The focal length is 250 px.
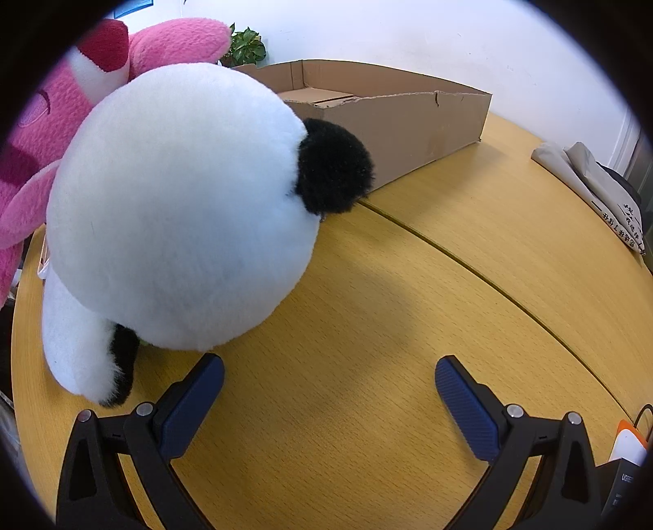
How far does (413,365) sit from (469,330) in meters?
0.043

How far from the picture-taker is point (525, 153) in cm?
33.4

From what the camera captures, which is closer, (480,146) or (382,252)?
(382,252)

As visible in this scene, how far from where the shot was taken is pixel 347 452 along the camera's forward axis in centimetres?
9.5

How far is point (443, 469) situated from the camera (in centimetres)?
8.6

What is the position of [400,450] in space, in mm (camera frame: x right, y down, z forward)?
(33, 77, 94)

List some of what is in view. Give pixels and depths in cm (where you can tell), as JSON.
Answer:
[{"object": "folded grey bag", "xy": [600, 191]}, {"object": "pink plush", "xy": [41, 142]}, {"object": "cardboard box", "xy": [408, 122], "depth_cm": 16.9}]

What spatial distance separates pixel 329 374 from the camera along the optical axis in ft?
0.386

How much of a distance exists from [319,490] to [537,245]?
256mm

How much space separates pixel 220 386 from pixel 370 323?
8.4 centimetres

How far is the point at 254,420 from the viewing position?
104 millimetres

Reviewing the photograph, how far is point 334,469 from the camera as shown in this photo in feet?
0.296

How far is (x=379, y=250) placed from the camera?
0.165 metres

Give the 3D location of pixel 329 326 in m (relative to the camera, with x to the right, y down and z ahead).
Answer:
(0.001, 0.023, 0.133)

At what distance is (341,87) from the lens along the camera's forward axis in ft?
1.378

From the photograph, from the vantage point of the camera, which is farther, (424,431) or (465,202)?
(465,202)

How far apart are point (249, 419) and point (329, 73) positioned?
24.11 inches

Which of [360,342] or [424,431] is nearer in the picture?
[424,431]
